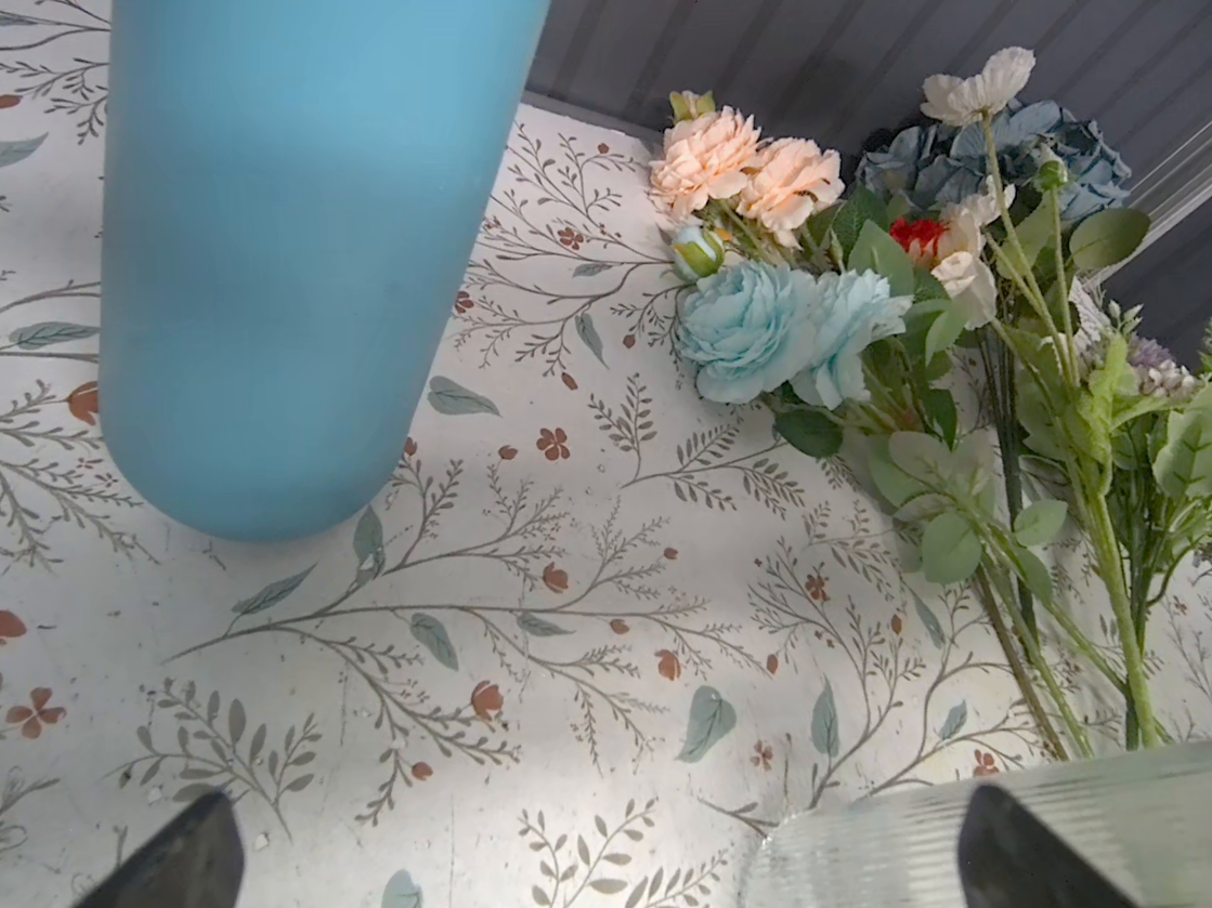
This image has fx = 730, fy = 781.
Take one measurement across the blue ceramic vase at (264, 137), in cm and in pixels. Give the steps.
Real size: about 7.9 cm
Edge pixels: (109, 124), (500, 159)
Size in the image = sqrt((500 - 109)^2 + (159 - 124)^2) = 393 px
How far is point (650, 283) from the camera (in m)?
0.419
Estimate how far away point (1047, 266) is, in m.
0.499
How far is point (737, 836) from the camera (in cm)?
26.7
